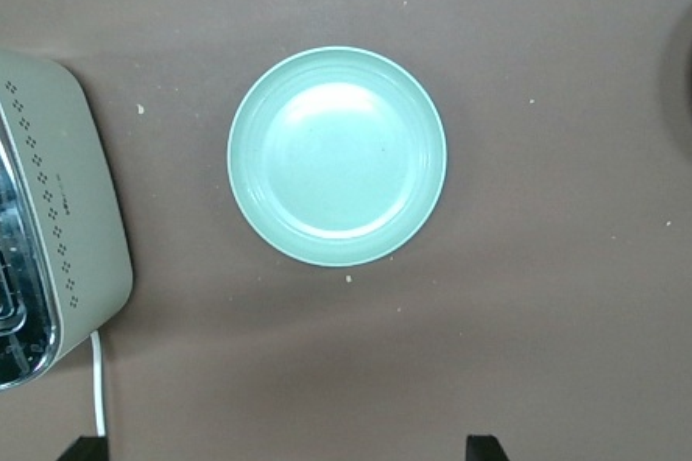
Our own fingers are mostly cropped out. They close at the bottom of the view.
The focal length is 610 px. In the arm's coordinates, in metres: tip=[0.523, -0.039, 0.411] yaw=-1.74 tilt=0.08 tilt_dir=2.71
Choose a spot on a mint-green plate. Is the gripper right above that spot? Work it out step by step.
Mint-green plate: at (338, 147)
Where the gripper would land: (326, 213)
Error right in the image ≈ 0.013 m
Error up in the image ≈ 0.061 m
Image right, in the arm's axes = (cos(yaw), sin(yaw)) = (cos(-1.74), sin(-1.74)) = (-0.168, -0.986)
Image up, in the arm's axes = (-sin(yaw), cos(yaw)) = (0.986, -0.168)
Move = error right · image right + error up · image up = 0.013 · (-0.168, -0.986) + 0.061 · (0.986, -0.168) = (0.058, -0.023) m
New position = tip + move = (0.523, -0.039) + (0.058, -0.023) = (0.581, -0.062) m
Length of the move = √(0.058² + (-0.023)²) = 0.062 m
Lined up (within 0.02 m)? 0.062 ≥ 0.02, so no
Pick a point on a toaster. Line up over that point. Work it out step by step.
Toaster: at (8, 111)
Where the gripper would land: (326, 213)
Error right in the image ≈ -0.208 m
Error up in the image ≈ 0.097 m
Image right, in the arm's axes = (cos(yaw), sin(yaw)) = (cos(-1.74), sin(-1.74)) = (-0.168, -0.986)
Image up, in the arm's axes = (-sin(yaw), cos(yaw)) = (0.986, -0.168)
Move = error right · image right + error up · image up = -0.208 · (-0.168, -0.986) + 0.097 · (0.986, -0.168) = (0.131, 0.189) m
New position = tip + move = (0.523, -0.039) + (0.131, 0.189) = (0.654, 0.150) m
Length of the move = √(0.131² + 0.189²) = 0.230 m
Lined up before moving (within 0.02 m)? 0.230 ≥ 0.02, so no
